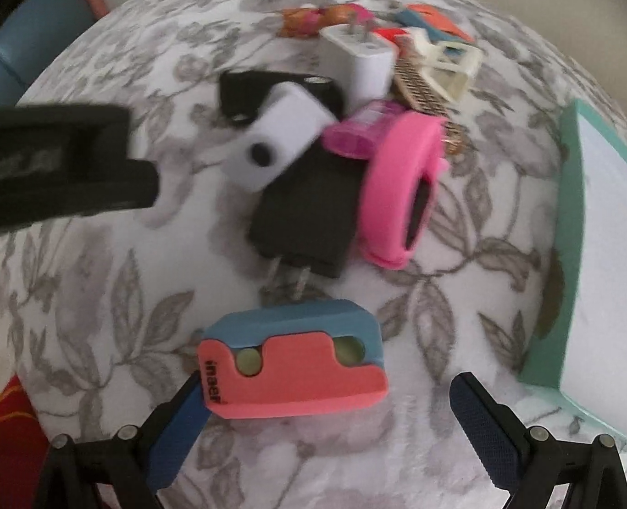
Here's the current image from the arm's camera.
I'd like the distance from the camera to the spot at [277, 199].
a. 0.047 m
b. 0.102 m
b.
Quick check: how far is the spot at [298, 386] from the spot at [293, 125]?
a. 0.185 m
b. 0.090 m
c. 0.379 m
b.
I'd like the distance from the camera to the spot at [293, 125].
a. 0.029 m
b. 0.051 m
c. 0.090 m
c.
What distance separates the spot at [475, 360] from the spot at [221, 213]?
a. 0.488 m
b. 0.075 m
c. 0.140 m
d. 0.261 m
c.
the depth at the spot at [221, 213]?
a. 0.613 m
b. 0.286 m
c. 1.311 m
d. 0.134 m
d.
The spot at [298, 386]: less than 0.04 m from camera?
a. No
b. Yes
a.
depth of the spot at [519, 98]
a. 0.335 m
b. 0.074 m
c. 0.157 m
c.
